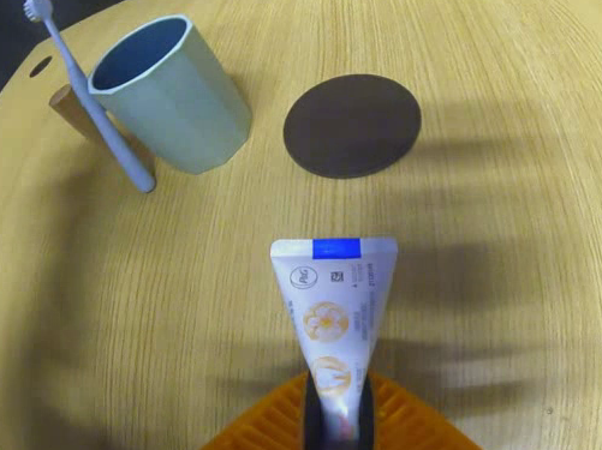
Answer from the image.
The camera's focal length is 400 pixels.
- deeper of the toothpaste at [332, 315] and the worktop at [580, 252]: the worktop
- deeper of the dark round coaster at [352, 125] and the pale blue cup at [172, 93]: the dark round coaster
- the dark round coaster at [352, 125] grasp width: 9.0 centimetres
